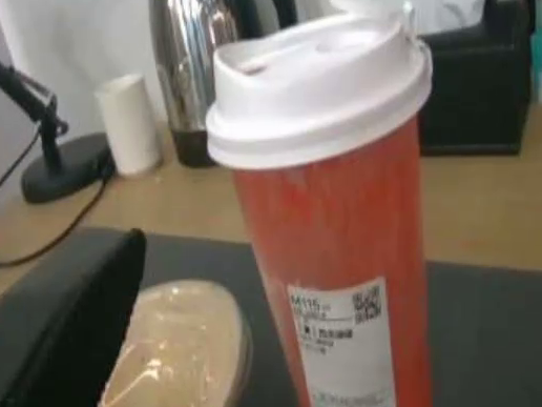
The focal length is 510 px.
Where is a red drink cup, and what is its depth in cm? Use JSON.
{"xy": [318, 100], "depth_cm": 17.0}
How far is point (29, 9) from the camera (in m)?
1.00
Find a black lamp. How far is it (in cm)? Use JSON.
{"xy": [77, 163], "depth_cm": 74.9}
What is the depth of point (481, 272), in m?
0.40
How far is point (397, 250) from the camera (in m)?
0.20
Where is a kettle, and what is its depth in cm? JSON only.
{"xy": [203, 8], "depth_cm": 63.7}
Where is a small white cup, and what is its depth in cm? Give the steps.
Position in the image: (123, 98)
Edges: (106, 132), (155, 118)
Apparent span = sqrt((155 - 106)^2 + (132 - 118)^2) = 51 px
Physical span: about 6.6 cm
Depth = focal length * physical span / apparent span = 510 * 6.6 / 51 = 66.0 cm
